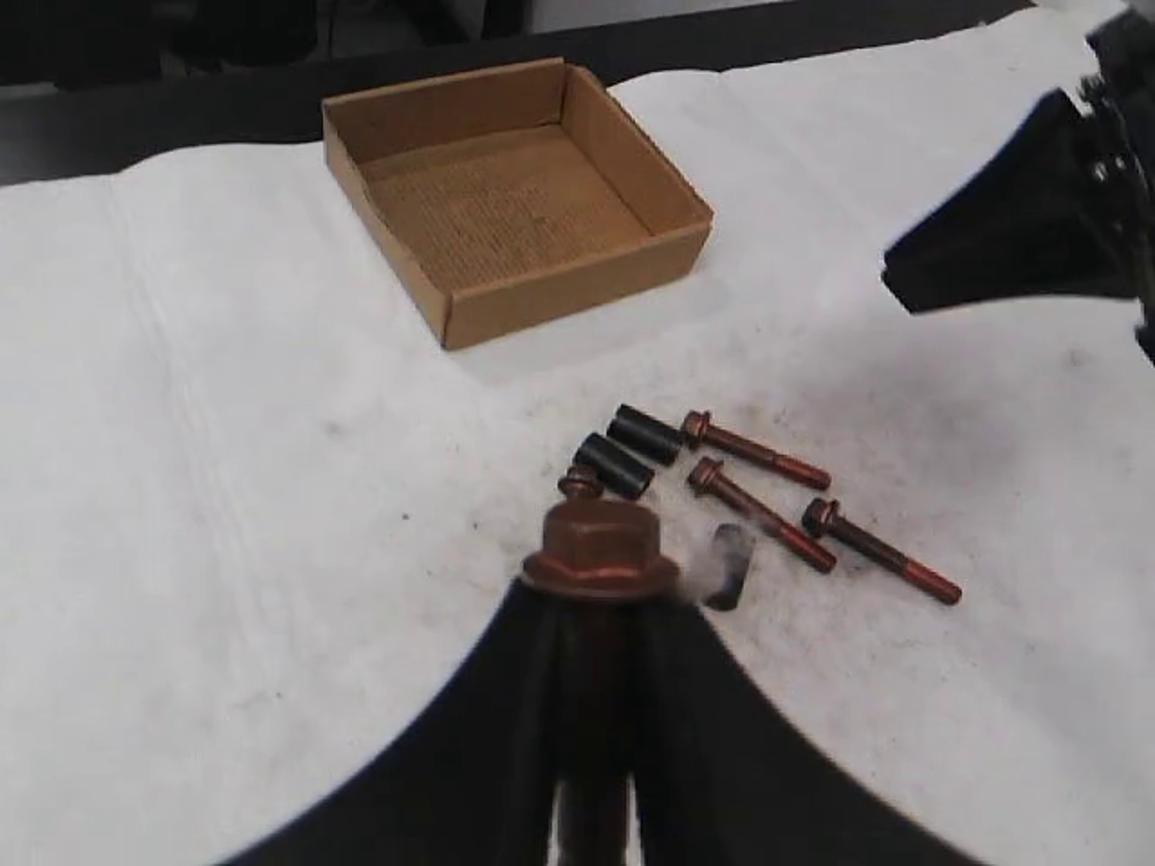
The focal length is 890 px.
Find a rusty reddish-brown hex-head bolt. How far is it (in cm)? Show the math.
Location: (823, 518)
Endpoints: (809, 507), (945, 603)
Size in pixels = √((945 − 809)² + (603 − 507)²) = 166 px
True size ≈ 7.1 cm
Distance from the camera = focal length × true size / size in pixels = 890 × 7.1 / 166 = 38.1 cm
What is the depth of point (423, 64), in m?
0.569
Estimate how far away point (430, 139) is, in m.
0.512
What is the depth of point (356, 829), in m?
0.064
